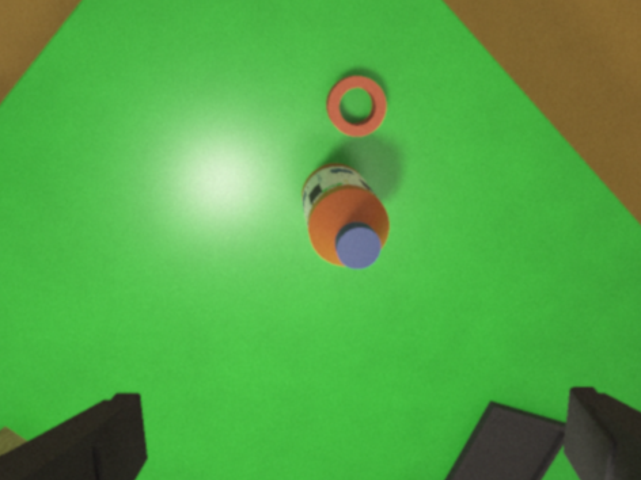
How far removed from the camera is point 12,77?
3.437 feet

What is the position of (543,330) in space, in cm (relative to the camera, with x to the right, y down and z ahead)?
(25.1, 10.1, 52.3)

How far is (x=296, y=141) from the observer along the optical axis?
0.423m

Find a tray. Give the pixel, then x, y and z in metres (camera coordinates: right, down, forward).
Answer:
(497, 471), at (0.218, 0.282, 0.585)

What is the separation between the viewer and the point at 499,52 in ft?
3.645

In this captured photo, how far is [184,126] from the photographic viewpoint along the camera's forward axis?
411 millimetres

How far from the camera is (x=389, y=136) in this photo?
16.89 inches

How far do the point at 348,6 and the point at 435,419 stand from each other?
44.6 cm

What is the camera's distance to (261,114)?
0.413 metres

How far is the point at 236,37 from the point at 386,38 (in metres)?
0.125

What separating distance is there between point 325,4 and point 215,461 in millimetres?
470

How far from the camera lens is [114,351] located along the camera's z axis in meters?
0.479

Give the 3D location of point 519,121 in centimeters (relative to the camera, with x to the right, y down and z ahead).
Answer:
(19.0, -11.4, 43.5)

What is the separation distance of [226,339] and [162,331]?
5.9 cm

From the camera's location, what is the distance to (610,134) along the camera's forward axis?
3.981ft

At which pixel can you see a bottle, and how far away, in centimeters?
(344, 217), 33.2 centimeters
